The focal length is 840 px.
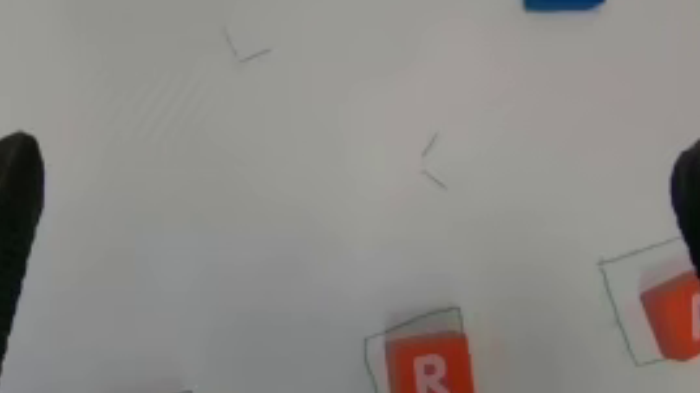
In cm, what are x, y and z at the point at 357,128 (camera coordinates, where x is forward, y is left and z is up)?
(33.6, -0.3, 2.7)

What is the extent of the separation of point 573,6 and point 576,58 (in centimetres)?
2.2

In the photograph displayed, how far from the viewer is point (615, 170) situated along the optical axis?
36.4cm

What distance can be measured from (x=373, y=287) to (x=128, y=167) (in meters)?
0.106

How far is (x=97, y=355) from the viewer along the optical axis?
0.307 metres

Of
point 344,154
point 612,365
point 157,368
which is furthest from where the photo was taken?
point 612,365

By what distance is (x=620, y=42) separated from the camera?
14.44 inches

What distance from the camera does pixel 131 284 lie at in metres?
0.311

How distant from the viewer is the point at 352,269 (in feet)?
1.093

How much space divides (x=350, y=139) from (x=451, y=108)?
0.147 feet

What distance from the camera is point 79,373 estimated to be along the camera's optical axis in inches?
12.00

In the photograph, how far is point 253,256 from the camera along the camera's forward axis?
0.323 meters

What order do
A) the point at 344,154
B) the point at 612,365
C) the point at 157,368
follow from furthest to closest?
1. the point at 612,365
2. the point at 344,154
3. the point at 157,368

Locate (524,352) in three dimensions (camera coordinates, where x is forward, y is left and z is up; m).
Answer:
(0.350, -0.071, -0.064)

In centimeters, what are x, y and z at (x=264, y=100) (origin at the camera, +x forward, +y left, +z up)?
(32.6, 3.4, 3.7)

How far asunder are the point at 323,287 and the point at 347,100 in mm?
75

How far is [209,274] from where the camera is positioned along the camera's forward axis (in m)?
0.319

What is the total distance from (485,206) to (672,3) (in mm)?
124

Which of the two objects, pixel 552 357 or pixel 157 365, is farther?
pixel 552 357

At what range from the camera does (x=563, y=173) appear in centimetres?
35.8

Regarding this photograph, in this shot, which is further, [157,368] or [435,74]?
[435,74]

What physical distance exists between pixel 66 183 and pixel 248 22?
93 mm

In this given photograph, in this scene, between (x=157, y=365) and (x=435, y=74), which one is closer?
(x=157, y=365)
